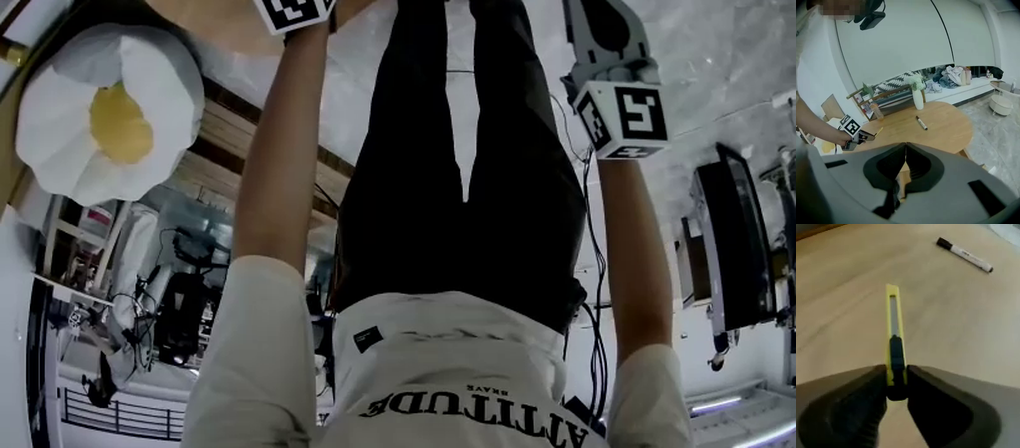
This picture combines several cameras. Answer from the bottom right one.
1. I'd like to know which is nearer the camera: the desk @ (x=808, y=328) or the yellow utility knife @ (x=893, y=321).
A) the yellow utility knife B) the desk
A)
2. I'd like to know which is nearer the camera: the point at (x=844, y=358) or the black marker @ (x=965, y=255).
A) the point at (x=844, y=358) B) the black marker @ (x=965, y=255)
A)
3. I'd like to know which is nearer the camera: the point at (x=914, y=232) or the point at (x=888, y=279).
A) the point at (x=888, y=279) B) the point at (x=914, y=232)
A)
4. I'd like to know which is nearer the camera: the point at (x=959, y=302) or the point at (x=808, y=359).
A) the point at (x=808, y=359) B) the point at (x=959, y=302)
A)
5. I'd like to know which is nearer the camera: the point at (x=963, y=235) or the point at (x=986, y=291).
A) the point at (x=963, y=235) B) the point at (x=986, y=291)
B)
